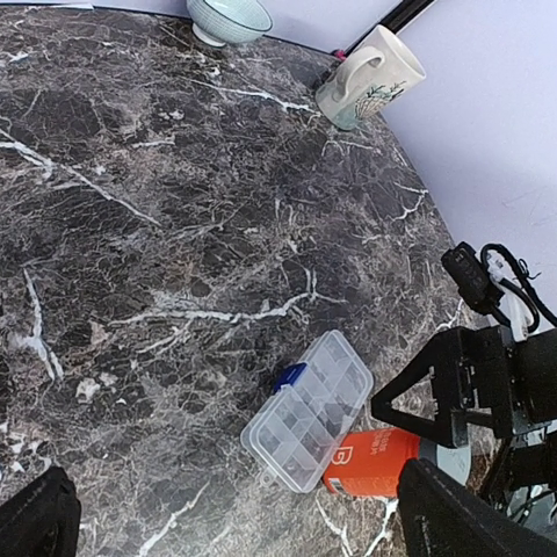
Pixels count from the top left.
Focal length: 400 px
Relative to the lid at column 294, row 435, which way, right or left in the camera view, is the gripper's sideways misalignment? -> left
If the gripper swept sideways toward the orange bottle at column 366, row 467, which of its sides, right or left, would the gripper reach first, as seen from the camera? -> left
